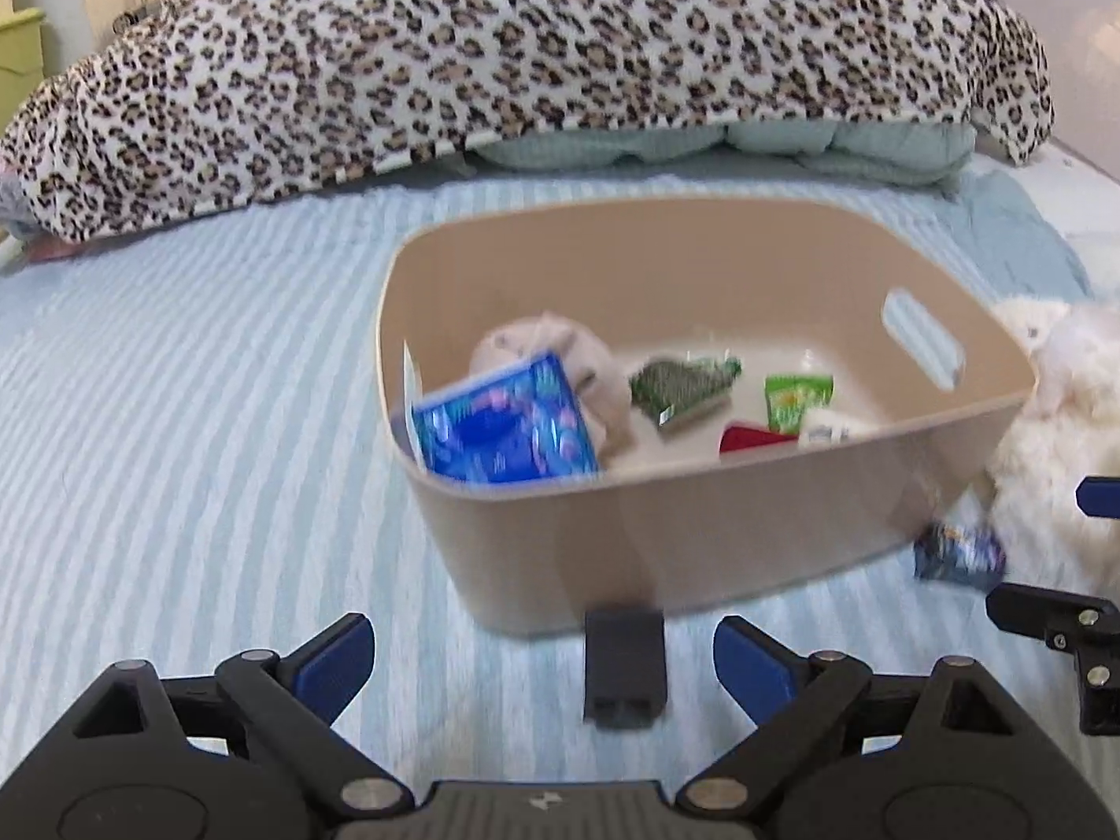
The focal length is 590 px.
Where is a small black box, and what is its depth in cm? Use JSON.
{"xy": [624, 665], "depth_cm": 21.8}
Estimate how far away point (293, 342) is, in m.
0.393
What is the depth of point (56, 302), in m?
0.484
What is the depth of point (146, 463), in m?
0.318
